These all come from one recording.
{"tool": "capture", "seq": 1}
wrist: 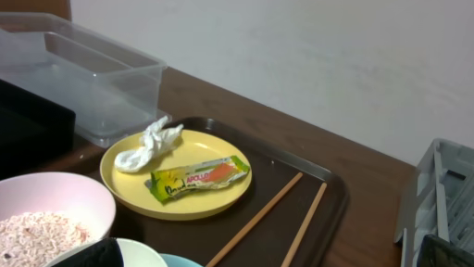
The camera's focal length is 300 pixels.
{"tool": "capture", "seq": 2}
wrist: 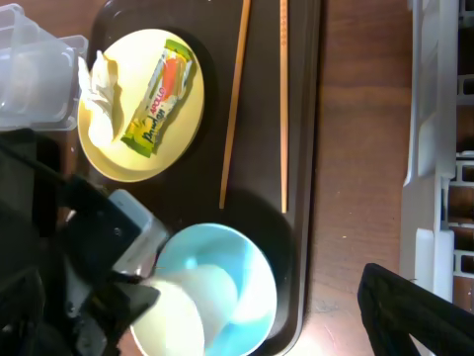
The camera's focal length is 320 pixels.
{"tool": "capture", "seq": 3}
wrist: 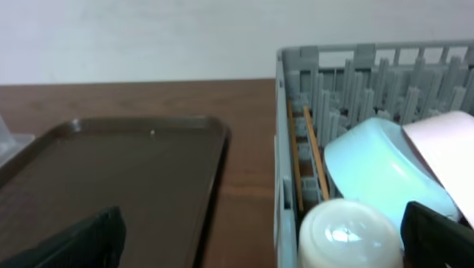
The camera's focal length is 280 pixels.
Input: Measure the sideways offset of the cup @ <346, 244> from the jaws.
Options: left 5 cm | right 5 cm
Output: right 5 cm
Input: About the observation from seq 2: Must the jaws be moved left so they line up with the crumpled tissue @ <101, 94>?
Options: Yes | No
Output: Yes
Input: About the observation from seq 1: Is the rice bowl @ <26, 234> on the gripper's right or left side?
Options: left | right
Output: left
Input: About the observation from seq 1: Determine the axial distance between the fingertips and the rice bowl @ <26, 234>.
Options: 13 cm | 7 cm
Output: 13 cm
